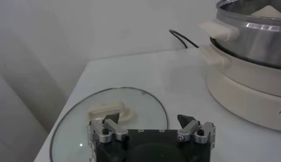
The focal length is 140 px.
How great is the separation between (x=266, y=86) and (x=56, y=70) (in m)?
0.75

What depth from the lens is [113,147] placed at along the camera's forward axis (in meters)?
0.14

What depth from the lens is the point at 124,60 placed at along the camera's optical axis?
2.063 feet

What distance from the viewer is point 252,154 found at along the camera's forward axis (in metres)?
0.27

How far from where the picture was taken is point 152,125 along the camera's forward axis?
0.34 meters

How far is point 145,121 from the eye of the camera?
1.155ft

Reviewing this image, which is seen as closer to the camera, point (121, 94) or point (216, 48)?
point (216, 48)

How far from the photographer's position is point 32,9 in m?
0.53

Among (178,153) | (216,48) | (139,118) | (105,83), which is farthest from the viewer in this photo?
(105,83)

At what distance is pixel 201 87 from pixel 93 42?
18.33 inches

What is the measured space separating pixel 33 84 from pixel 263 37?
0.87 meters

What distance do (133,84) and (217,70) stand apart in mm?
254

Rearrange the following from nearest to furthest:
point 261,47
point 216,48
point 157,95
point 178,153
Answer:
point 178,153
point 261,47
point 216,48
point 157,95

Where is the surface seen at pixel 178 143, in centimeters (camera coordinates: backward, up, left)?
(-14.9, -6.3, -3.8)

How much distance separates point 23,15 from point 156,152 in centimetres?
68.5

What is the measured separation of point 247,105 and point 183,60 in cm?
31.2

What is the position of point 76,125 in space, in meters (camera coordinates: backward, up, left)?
(-0.364, -0.111, 0.165)

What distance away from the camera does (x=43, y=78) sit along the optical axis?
687 millimetres

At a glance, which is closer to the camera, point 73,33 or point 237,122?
point 237,122

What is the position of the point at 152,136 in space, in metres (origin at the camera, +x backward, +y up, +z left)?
(-0.159, -0.060, -0.012)

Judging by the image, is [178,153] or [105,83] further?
[105,83]

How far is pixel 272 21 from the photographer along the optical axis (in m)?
0.22

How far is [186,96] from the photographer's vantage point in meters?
0.41
